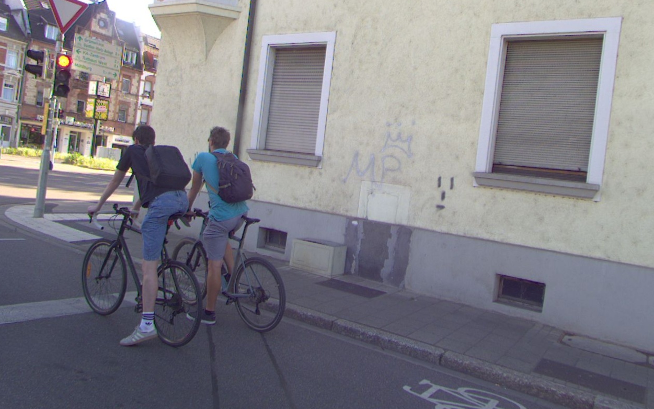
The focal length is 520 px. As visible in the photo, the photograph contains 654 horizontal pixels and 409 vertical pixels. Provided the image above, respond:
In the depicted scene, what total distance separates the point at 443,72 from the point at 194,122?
4990 millimetres

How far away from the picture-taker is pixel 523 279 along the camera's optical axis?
20.8 ft

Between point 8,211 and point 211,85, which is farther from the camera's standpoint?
point 8,211

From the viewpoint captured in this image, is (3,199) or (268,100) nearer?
(268,100)

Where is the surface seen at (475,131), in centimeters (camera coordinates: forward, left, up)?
(676, -199, 94)

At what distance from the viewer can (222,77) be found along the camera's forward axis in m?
9.39

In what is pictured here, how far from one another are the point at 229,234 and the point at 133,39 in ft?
233

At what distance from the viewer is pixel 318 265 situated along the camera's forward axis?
7547 mm

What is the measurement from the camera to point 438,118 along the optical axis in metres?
7.06

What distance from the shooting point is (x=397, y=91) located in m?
7.41

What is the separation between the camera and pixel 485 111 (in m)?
6.67

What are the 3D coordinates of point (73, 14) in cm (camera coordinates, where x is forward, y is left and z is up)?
(1035, 500, 362)

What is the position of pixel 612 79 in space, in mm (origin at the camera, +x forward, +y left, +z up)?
(5861, -3366, 1414)

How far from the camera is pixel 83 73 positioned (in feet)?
35.1

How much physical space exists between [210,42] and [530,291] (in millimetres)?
7154

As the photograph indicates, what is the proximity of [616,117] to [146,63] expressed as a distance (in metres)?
69.7

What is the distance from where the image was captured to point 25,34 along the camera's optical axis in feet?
182

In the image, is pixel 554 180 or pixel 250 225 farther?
pixel 554 180

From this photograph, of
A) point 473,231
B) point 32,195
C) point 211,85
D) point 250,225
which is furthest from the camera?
point 32,195

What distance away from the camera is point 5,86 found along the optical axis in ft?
187

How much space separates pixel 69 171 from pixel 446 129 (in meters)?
25.4

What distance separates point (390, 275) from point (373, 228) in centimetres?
69

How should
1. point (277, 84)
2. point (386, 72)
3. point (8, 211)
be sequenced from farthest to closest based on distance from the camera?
point (8, 211) → point (277, 84) → point (386, 72)
